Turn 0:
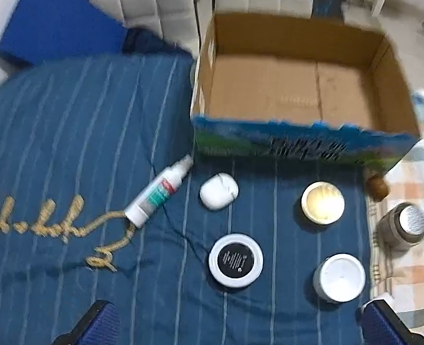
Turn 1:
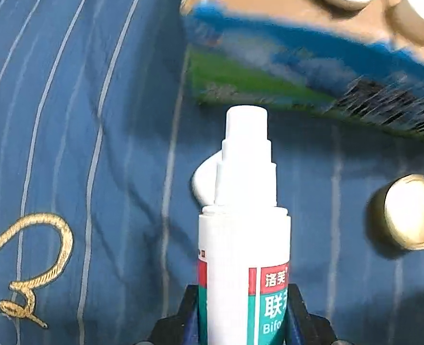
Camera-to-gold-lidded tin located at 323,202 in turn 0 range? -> 40.3 centimeters
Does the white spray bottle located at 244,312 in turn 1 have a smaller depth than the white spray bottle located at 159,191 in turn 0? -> Yes
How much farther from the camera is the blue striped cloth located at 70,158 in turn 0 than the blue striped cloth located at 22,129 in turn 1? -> 23.5 centimeters
